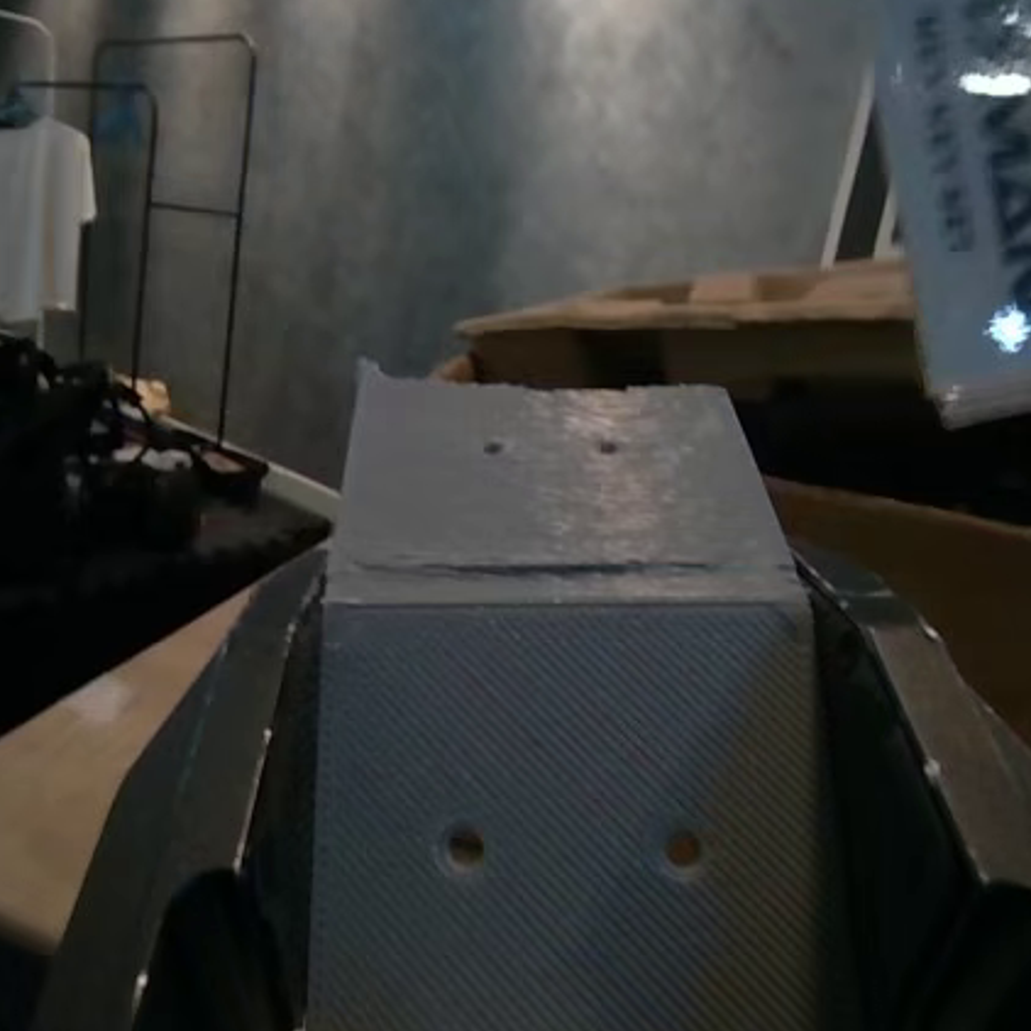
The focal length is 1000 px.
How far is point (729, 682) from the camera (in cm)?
8.5
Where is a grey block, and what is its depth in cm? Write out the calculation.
Position in the image: (568, 665)
Edge pixels: (321, 702), (817, 702)
Size in the image = 817 - 321 = 496 px
Physical size ~ 4.2 cm
Distance from the camera = focal length * physical size / size in the image = 1000 * 4.2 / 496 = 8.5 cm
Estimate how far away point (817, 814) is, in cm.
8.2
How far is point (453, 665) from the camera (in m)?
0.09
